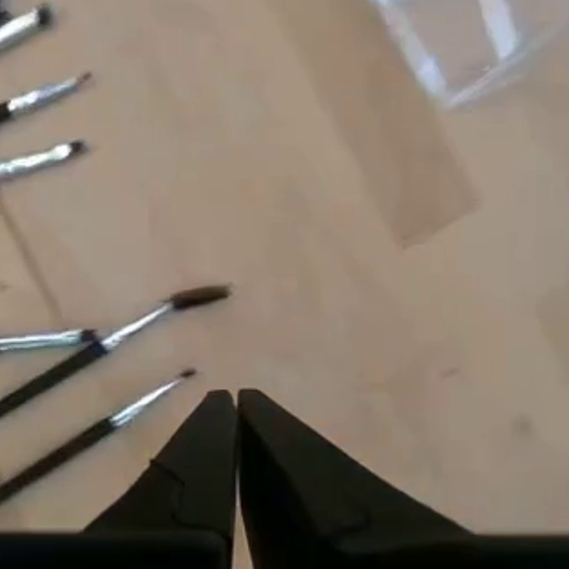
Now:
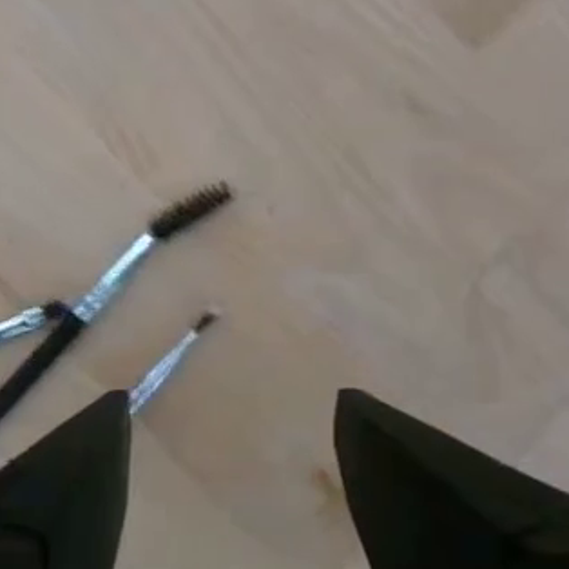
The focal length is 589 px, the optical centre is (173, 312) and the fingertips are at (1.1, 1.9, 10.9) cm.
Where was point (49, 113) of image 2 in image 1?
[124, 201]
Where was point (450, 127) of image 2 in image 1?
[374, 291]
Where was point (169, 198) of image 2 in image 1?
[189, 283]
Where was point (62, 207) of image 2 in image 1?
[115, 267]
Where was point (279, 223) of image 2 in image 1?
[254, 321]
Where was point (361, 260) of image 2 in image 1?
[297, 360]
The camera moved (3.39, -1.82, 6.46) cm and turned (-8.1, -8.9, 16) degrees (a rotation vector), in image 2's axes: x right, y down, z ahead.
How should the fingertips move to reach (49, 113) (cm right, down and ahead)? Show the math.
In image 1: (124, 201)
Lens distortion: small
Without the rotation = (124, 201) rotated by (8.1, 8.9, -16) degrees = (173, 119)
Disparity in x = 173 - 49 = 124 px
Pixels from centre = 173 - 173 = 0 px
Depth = (focal length × move right - pixels from centre × move ahead) / disparity = (589 × 3.39 - 0 × 6.46) / 124 = (1996.71 - 0) / 124 = 1996.71 / 124 = 16.1 cm
Right of the camera = (x - centre x) × depth / focal length = (49 - 173) × 16.1 / 589 = -3.4 cm
Down from the camera = (y - centre y) × depth / focal length = (113 - 312) × 16.1 / 589 = -5.4 cm
Offset = (right, down, depth) - fingertips = (-3.4, -5.4, 16.1) - (1.1, 1.9, 10.9) = (-4.5, -7.3, 5.2) cm
Would the fingertips close on that exact spot? no
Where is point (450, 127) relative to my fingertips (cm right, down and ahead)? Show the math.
In image 1: (374, 291)
Lens distortion: small, but the point shifts too little to triangulate reliably
Depth by eye ≈ 16.3 cm
Right of the camera = (x - centre x) × depth / focal length = (450 - 173) × 16.3 / 589 = 7.7 cm
Down from the camera = (y - centre y) × depth / focal length = (127 - 312) × 16.3 / 589 = -5.1 cm
Offset = (right, down, depth) - fingertips = (7.7, -5.1, 16.3) - (1.1, 1.9, 10.9) = (6.6, -7.0, 5.4) cm
Would the fingertips close on that exact spot? no
